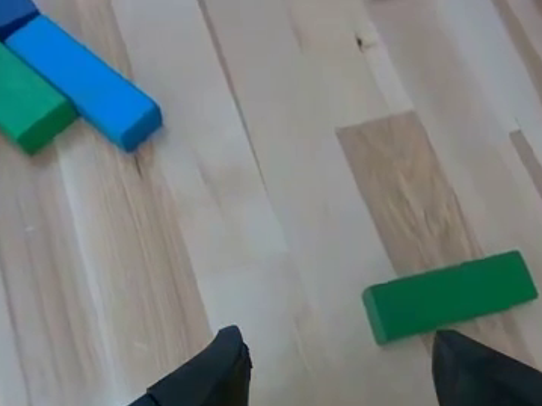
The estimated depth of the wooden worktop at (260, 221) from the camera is 228 millimetres.
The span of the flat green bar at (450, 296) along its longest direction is 77 millimetres.
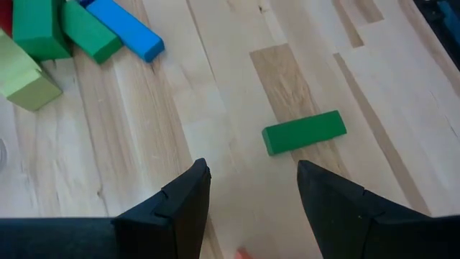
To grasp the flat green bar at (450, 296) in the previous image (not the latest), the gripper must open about 24 millimetres.
